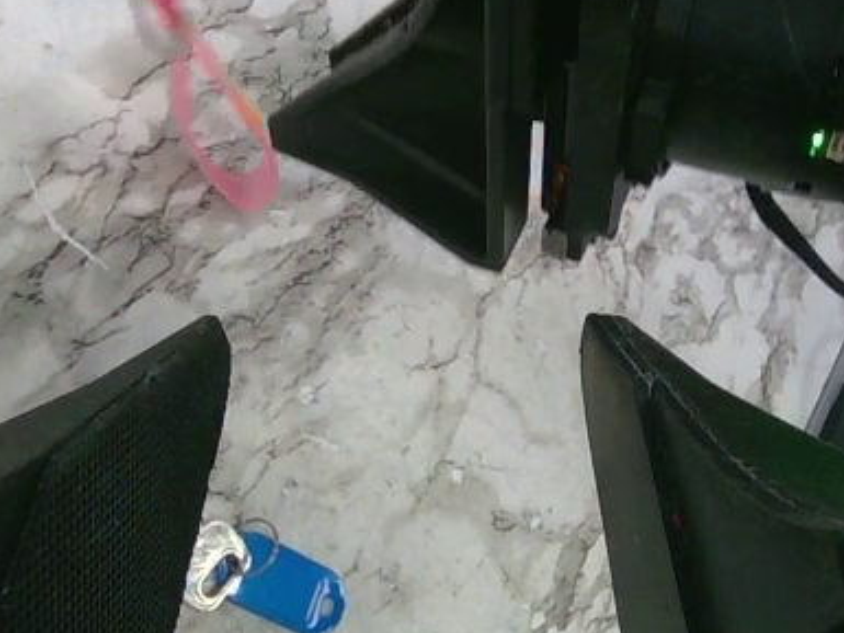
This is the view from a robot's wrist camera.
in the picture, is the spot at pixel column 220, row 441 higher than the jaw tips no
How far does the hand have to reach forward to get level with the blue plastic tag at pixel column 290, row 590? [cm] ~0.6 centimetres
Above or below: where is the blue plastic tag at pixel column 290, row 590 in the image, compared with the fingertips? below
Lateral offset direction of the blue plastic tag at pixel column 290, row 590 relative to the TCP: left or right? left
